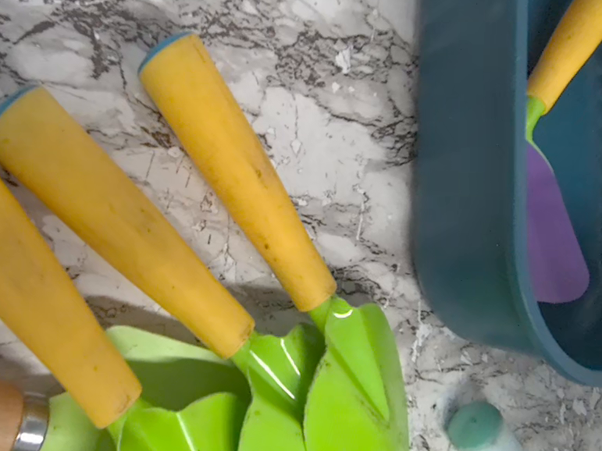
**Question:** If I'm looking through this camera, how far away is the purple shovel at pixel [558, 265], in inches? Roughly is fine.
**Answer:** 10in

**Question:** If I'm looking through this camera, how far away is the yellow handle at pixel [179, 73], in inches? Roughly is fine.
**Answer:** 7in

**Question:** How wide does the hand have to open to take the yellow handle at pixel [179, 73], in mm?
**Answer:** 22mm

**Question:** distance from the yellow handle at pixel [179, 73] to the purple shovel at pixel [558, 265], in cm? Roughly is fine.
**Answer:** 21cm

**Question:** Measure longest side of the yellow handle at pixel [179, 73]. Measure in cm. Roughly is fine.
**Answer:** 10cm

